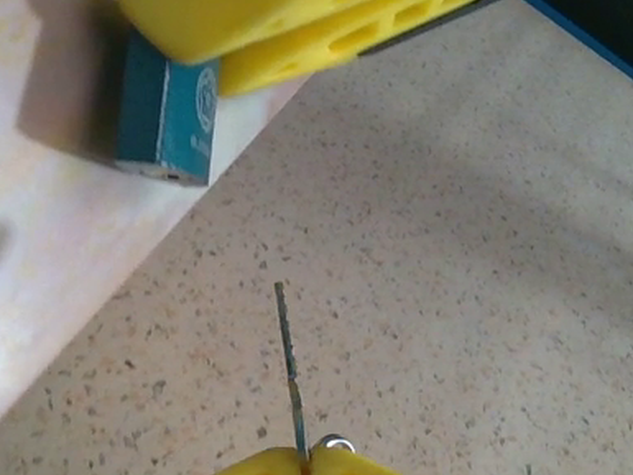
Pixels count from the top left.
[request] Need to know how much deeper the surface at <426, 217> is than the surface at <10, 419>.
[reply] About 14.8 cm.
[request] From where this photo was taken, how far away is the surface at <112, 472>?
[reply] About 17.9 cm.
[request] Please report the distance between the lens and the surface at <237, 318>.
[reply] About 23.4 cm.
